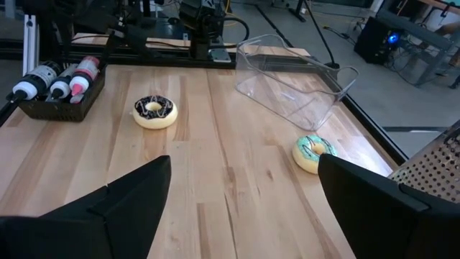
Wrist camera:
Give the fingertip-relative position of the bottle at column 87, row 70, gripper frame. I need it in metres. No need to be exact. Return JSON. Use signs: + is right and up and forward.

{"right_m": -0.28, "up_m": 0.00, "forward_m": 0.35}

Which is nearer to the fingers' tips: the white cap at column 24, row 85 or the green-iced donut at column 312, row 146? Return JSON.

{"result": "green-iced donut"}

